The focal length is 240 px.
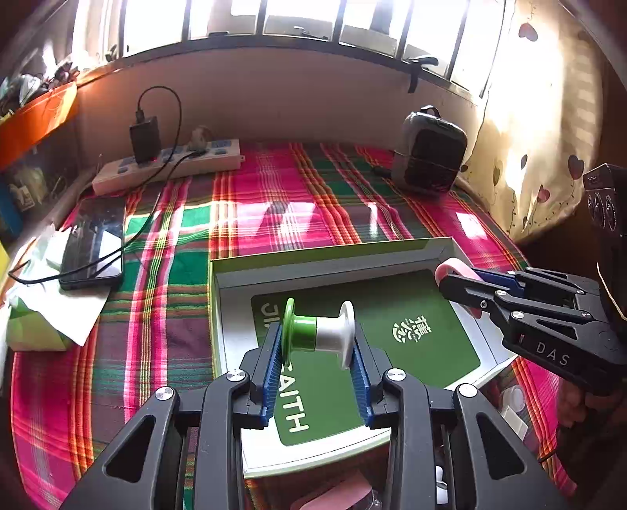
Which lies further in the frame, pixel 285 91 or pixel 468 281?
pixel 285 91

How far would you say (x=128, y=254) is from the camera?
20.2 cm

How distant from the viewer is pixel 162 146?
36.8 cm

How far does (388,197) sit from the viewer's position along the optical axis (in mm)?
343

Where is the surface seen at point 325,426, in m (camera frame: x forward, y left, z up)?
(0.134, -0.008, -0.105)

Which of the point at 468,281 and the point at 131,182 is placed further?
the point at 131,182

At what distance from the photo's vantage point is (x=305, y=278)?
0.685 ft

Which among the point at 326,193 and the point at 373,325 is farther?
the point at 326,193

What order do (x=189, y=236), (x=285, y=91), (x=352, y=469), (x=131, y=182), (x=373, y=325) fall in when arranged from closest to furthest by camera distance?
(x=352, y=469)
(x=373, y=325)
(x=189, y=236)
(x=131, y=182)
(x=285, y=91)

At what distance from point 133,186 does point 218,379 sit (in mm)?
349

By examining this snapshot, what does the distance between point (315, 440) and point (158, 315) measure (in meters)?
0.15

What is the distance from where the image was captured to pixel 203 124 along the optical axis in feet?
1.21

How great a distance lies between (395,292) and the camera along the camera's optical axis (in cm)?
21.8

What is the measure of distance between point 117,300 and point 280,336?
174 millimetres

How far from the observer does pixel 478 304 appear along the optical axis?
5.11 inches

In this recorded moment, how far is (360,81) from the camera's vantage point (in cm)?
36.8

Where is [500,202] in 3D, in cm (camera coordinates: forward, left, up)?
(45.7, -47.3, 16.2)

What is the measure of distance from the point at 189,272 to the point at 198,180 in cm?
17.5

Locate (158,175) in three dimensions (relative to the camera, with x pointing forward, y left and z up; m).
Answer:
(0.288, 0.231, 0.136)

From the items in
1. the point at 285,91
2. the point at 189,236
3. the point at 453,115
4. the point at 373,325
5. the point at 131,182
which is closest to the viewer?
the point at 373,325

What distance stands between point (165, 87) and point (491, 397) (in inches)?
25.24

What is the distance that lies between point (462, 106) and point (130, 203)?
71.7 centimetres

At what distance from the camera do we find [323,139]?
45.4 centimetres
